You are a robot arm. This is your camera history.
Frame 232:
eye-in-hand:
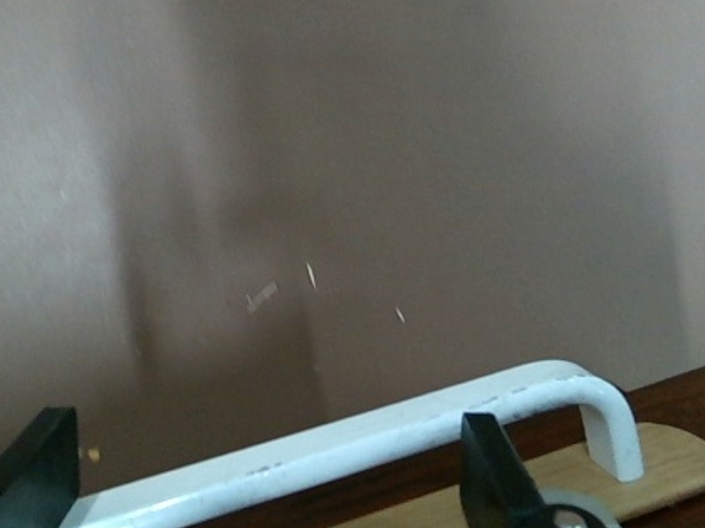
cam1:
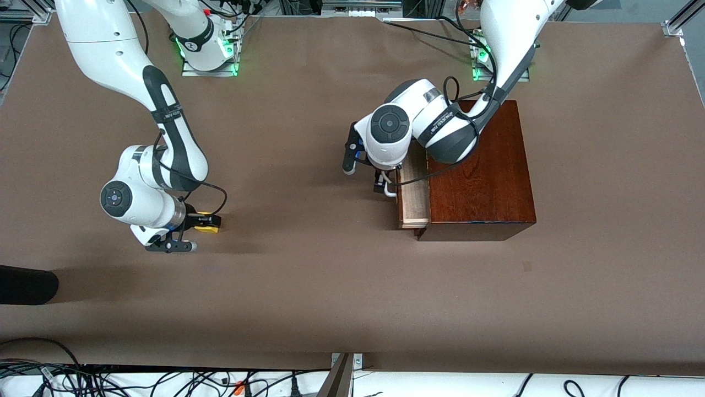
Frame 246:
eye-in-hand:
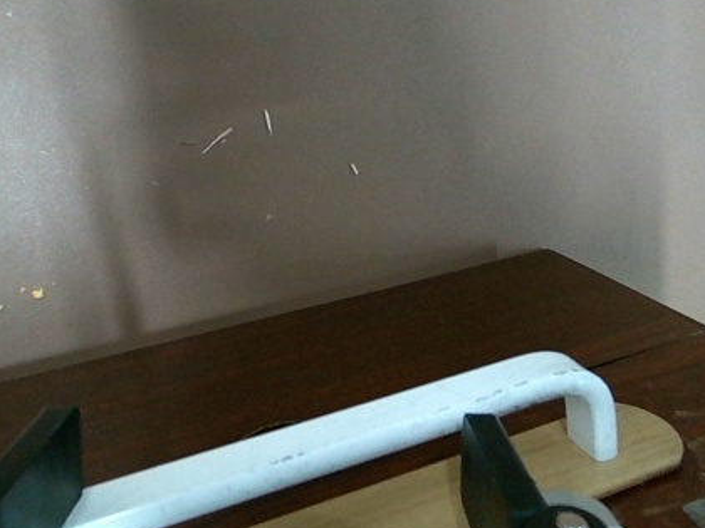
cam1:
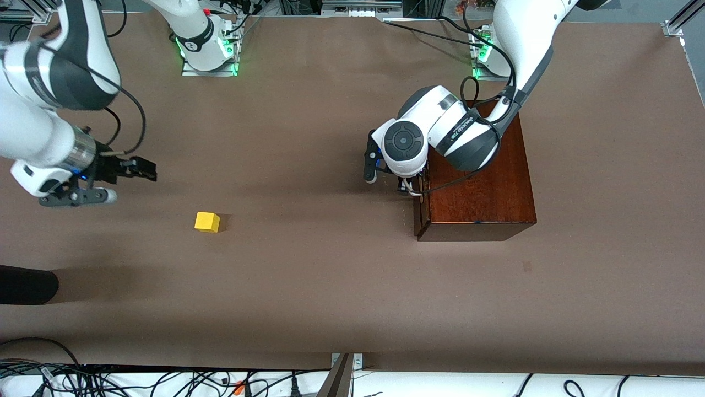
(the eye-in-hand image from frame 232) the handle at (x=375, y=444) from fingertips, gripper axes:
Right 26 mm, down 1 mm and back 6 mm.
